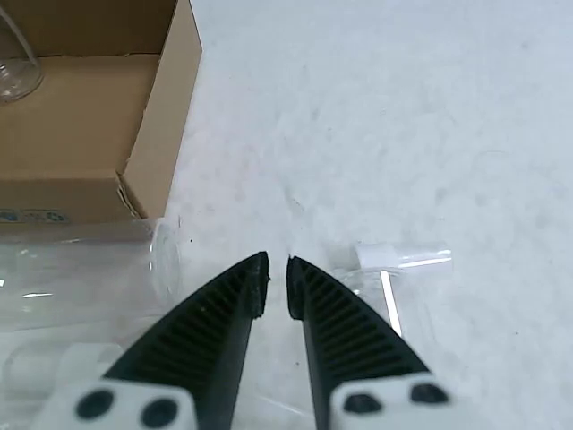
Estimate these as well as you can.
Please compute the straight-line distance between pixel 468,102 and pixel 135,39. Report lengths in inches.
9.2 inches
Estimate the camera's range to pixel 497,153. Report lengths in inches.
9.9 inches
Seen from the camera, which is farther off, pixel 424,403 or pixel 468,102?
Pixel 468,102
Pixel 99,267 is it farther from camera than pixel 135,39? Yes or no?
No
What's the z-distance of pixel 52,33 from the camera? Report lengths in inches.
11.0 inches
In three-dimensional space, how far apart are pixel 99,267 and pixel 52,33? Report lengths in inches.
7.1 inches
